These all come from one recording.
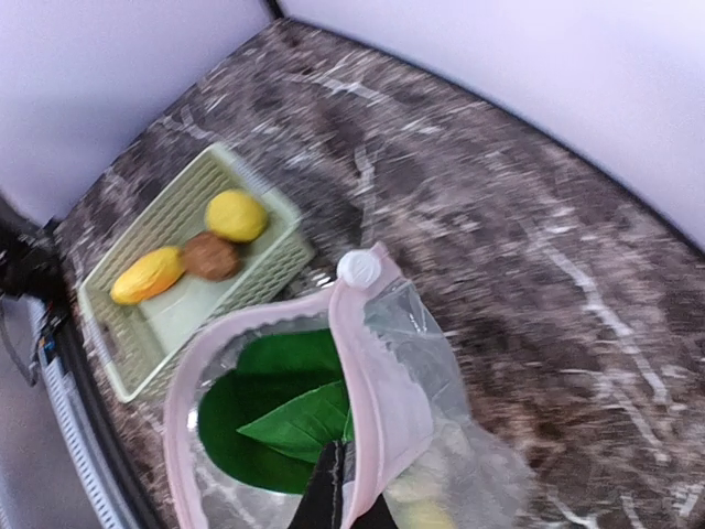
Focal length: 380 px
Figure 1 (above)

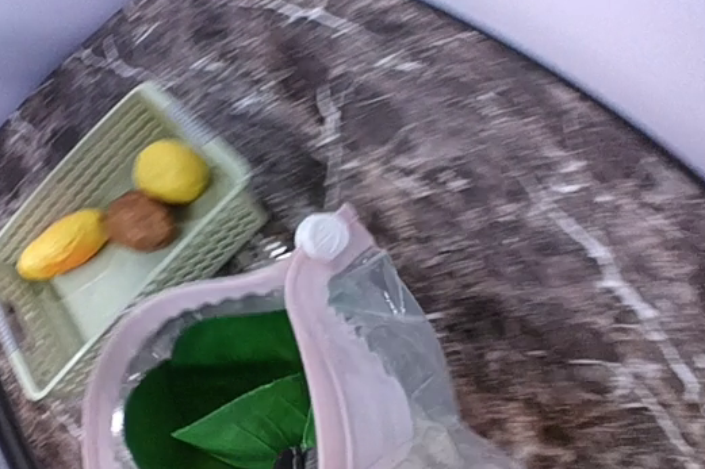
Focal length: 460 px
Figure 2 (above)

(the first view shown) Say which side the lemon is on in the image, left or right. left
